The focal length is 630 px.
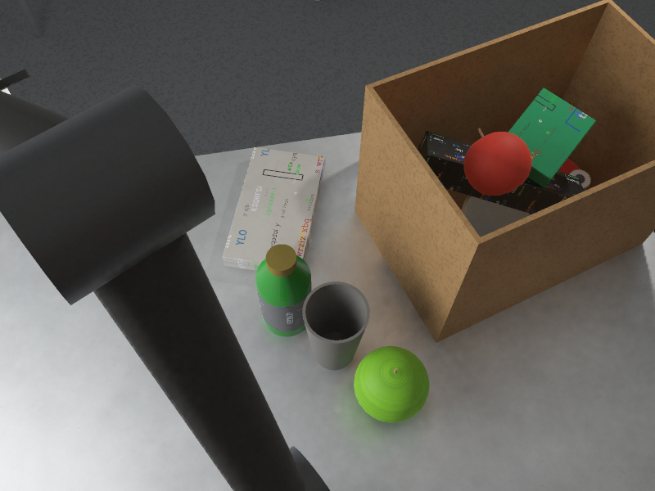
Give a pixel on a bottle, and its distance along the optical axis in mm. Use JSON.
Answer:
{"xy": [283, 290], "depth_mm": 626}

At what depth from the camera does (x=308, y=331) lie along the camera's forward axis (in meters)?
0.61

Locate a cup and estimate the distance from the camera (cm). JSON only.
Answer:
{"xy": [335, 322], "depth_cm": 69.2}

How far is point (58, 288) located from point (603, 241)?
628mm

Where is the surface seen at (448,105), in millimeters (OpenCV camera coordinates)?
(134, -156, 695)

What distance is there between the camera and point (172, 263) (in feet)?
0.77

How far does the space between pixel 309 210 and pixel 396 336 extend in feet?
0.61

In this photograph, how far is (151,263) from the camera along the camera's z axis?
8.87 inches

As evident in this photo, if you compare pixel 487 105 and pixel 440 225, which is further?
pixel 487 105

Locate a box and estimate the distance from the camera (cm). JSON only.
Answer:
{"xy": [550, 133], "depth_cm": 64.8}

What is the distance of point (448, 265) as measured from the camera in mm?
595

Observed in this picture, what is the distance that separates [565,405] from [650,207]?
0.23 meters

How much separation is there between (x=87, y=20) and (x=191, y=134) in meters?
0.59

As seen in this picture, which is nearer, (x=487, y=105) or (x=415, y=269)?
(x=415, y=269)

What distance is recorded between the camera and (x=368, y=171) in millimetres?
696

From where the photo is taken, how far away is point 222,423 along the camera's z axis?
30.6cm

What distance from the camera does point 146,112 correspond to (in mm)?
206

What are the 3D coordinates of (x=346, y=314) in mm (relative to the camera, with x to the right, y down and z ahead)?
(21, 74, 672)

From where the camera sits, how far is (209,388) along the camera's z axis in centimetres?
28.4

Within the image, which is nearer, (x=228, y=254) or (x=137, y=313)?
(x=137, y=313)
